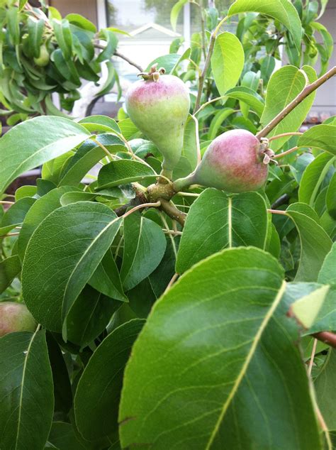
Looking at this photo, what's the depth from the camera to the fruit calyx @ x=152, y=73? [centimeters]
Roughly 29.5 cm.

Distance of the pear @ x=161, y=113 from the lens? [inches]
Its depth is about 11.7 in.

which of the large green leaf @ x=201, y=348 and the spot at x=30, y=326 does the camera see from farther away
The spot at x=30, y=326 is the farther one.

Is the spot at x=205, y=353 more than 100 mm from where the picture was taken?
yes

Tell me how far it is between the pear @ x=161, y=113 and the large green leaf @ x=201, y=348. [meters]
Close to 0.128 m.

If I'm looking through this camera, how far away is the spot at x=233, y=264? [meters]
Depth: 0.231 m.

